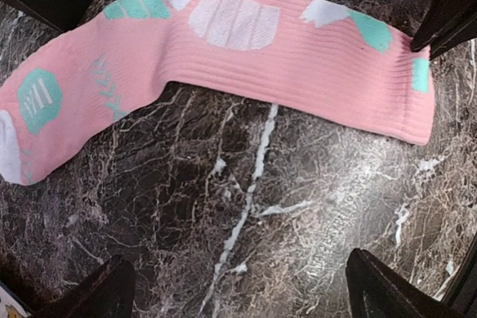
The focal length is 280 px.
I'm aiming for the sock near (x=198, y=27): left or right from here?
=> Left
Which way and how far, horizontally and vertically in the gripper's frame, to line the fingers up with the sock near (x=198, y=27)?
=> Left 2.7 cm, up 7.2 cm
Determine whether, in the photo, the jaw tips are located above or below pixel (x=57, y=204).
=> Below
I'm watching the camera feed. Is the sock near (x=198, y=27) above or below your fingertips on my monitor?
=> Above
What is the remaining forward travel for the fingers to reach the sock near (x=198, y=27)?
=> 12.7 cm
